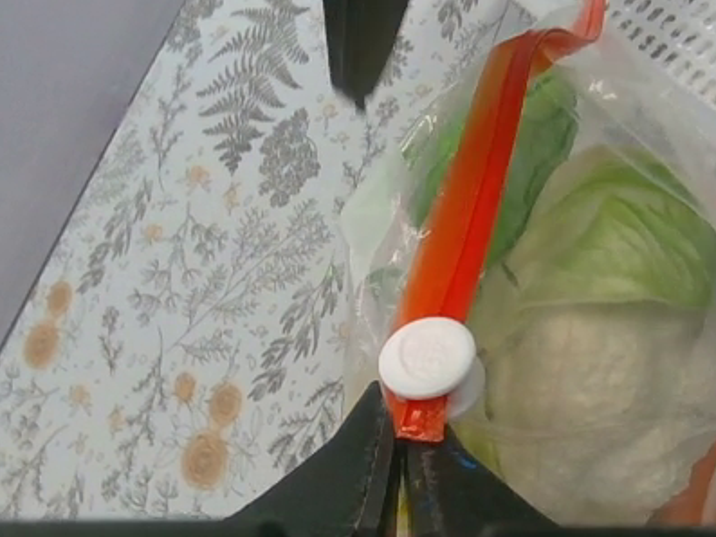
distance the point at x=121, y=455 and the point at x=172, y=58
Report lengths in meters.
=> 0.327
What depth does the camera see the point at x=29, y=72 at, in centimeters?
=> 58.0
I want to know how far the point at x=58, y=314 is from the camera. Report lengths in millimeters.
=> 598
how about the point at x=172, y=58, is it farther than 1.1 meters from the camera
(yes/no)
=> No.
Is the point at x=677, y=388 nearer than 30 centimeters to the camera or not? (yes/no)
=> Yes.
